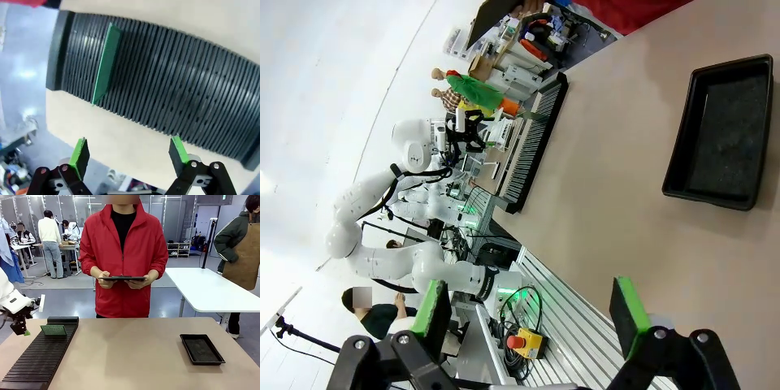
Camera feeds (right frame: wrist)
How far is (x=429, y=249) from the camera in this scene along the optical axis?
0.961 m

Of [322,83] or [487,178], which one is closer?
[487,178]

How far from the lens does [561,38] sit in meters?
3.594

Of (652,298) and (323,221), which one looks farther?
(323,221)

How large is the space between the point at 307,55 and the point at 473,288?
5.806 metres

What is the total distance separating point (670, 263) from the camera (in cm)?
33.0

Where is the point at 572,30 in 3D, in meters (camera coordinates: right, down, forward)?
(0.766, -2.583, 3.854)

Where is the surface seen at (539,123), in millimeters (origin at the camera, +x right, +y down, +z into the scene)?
(61, -263, 955)

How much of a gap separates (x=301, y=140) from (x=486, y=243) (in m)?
4.624

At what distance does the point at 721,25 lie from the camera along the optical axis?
325 millimetres

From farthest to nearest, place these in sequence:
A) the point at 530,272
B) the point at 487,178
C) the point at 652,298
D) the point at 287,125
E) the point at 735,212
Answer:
the point at 287,125, the point at 487,178, the point at 530,272, the point at 652,298, the point at 735,212

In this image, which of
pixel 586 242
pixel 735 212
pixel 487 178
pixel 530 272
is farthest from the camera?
pixel 487 178

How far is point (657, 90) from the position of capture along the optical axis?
458 mm

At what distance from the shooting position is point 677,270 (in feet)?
1.029

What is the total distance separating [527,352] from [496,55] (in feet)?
16.623

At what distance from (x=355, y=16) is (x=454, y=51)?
2.186 metres

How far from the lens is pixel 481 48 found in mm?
5135

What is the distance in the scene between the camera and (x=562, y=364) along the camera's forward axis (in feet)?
2.219

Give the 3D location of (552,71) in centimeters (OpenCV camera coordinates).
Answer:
(53.3, -221.1, 464.0)

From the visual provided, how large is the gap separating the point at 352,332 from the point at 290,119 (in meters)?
4.100

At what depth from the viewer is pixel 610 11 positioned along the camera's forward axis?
2.076 feet

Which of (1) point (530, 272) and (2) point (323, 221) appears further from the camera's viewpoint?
(2) point (323, 221)

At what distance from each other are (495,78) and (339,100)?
3.034 metres
